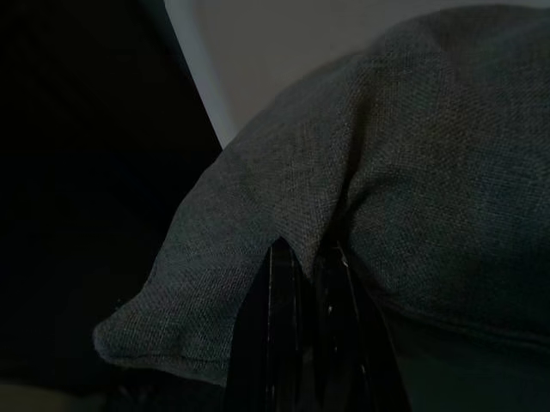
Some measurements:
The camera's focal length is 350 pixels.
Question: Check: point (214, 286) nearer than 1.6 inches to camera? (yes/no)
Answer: no

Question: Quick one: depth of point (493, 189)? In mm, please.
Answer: 88 millimetres

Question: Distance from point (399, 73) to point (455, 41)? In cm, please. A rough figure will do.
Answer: 3 centimetres

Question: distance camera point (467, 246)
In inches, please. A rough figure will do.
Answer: 4 inches

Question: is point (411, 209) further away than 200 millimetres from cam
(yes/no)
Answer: no

